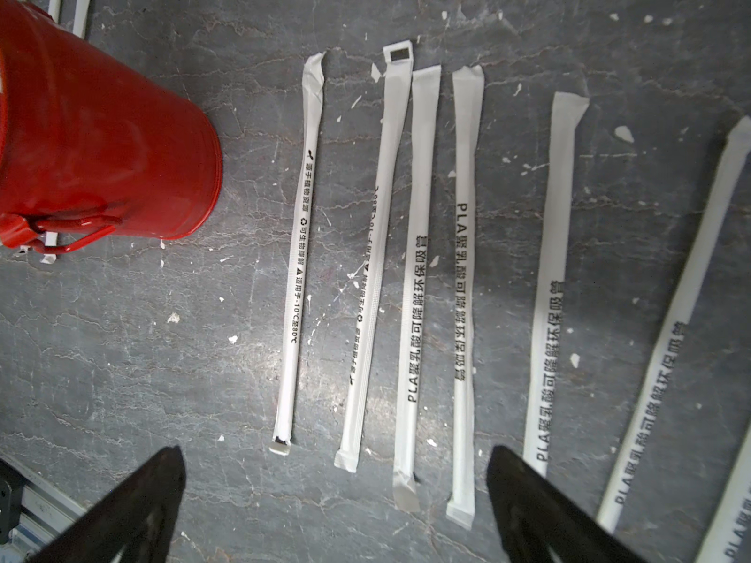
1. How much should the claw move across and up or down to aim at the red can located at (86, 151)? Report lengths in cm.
Left 10.8 cm, up 7.5 cm.
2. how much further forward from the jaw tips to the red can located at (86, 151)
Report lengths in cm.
About 7.7 cm.
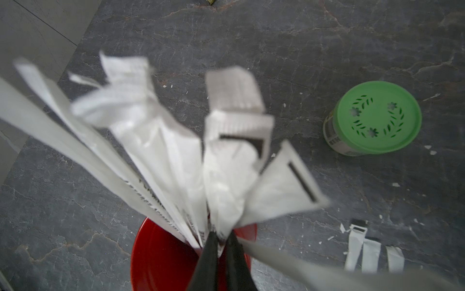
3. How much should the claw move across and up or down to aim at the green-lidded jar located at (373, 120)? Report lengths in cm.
Right 14.7 cm, up 3.7 cm.
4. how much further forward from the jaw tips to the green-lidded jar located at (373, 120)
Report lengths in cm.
About 9.2 cm.
